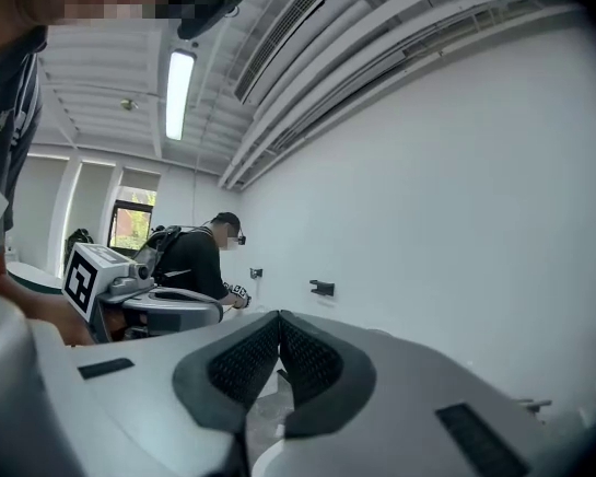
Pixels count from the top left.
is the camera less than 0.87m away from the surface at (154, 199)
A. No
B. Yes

A

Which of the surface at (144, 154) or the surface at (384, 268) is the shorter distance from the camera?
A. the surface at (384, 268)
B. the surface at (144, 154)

A

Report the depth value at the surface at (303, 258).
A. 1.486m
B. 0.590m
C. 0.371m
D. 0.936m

A

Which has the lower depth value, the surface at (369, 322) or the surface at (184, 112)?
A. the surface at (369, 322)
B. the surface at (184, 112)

A

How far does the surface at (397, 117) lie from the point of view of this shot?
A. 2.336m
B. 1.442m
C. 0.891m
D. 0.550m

C

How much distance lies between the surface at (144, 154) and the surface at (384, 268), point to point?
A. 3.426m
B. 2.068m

A

